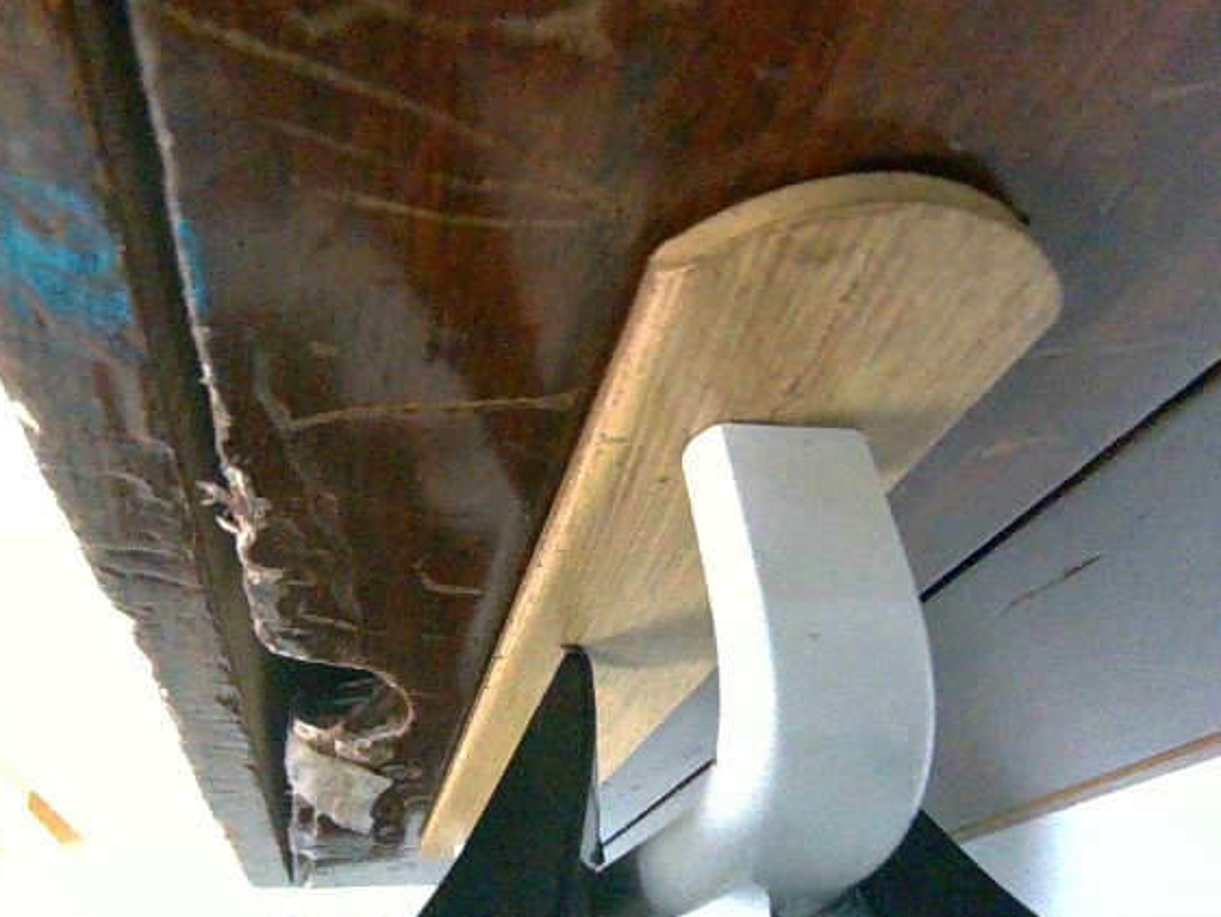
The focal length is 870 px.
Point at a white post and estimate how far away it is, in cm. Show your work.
Position in the image: (811, 637)
Edges: (760, 888), (837, 429)
Span in pixels = sqrt((837 - 760)**2 + (888 - 429)**2) = 465 px
Actual span ~ 3.4 cm
Distance = focal length * actual span / span in pixels = 870 * 3.4 / 465 = 6.4 cm
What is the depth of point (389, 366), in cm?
6.2
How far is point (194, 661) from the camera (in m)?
0.106
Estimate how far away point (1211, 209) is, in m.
0.056
